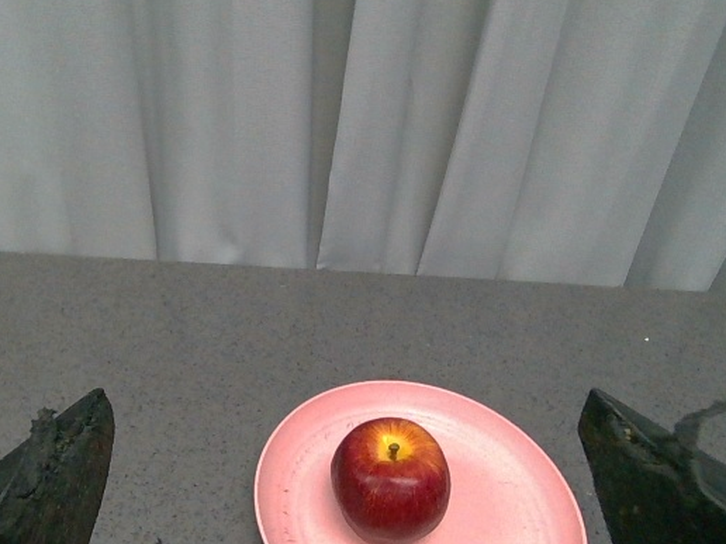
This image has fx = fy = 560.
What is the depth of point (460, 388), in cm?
53.5
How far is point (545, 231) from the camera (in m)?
0.682
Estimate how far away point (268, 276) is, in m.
0.692
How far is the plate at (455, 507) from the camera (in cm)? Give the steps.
Real size ≈ 22.6 cm
Edges: (255, 507), (577, 507)
Size in pixels = 577 - 255 = 322 px
Depth = focal length · real size / size in pixels = 560 · 22.6 / 322 = 39.3 cm
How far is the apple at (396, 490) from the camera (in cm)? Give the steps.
Real size ≈ 7.9 cm
Edges: (362, 423), (420, 537)
Size in pixels = √((420 - 362)² + (537 - 423)²) = 128 px
Depth = focal length · real size / size in pixels = 560 · 7.9 / 128 = 34.6 cm
